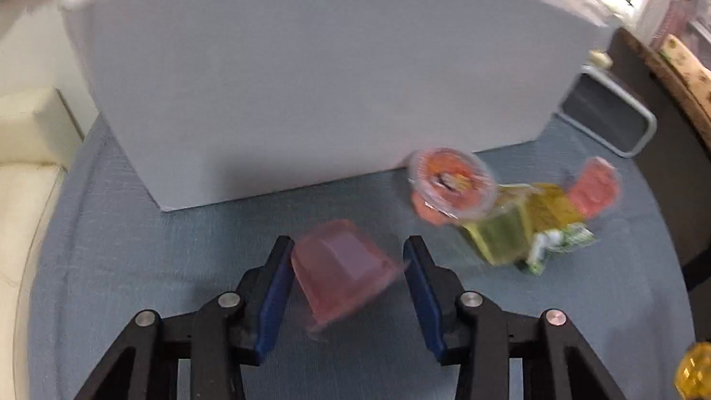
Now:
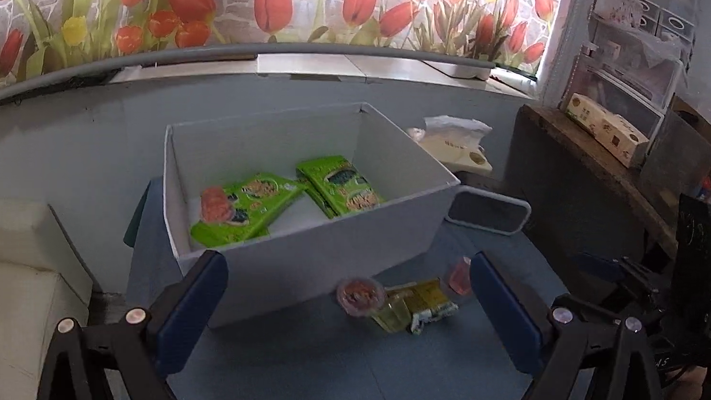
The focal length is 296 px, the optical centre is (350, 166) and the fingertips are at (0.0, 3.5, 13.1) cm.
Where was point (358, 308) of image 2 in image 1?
[452, 204]
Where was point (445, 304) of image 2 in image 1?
[577, 226]
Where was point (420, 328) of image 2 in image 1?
[543, 263]
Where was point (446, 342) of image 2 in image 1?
[580, 291]
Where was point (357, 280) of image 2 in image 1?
[447, 150]
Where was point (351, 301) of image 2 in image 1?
[439, 188]
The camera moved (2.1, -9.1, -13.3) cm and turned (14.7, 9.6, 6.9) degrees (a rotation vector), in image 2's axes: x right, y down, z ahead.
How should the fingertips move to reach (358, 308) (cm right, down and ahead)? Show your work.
In image 1: (452, 204)
Lens distortion: small
With the camera's turn undone = (452, 204) rotated by (-14.7, -9.6, -6.9) degrees = (412, 272)
Parallax in x = 412 - 358 = 54 px
Pixels from centre = 412 - 350 = 62 px
Depth = (focal length * move right - pixels from centre * move ahead) / parallax = (296 * 2.1 - 62 * (-13.3)) / 54 = (621.6 - (-824.6)) / 54 = 1446.2 / 54 = 26.8 cm
Right of the camera: about 0.8 cm
Down from the camera: about 14.0 cm
From the fingertips = (right, down, depth) - fingertips = (0.8, 14.0, 26.8) - (0.0, 3.5, 13.1) = (0.8, 10.5, 13.7) cm
Would closing now pinch that exact spot? no
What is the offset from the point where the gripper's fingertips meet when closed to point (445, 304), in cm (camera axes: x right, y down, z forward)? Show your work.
In image 1: (577, 226)
Lens distortion: too large to triangulate
Depth: about 28.5 cm
Right of the camera: about 10.3 cm
Down from the camera: about 15.0 cm
From the fingertips = (right, down, depth) - fingertips = (10.3, 15.0, 28.5) - (0.0, 3.5, 13.1) = (10.3, 11.5, 15.4) cm
Would closing now pinch that exact spot? no
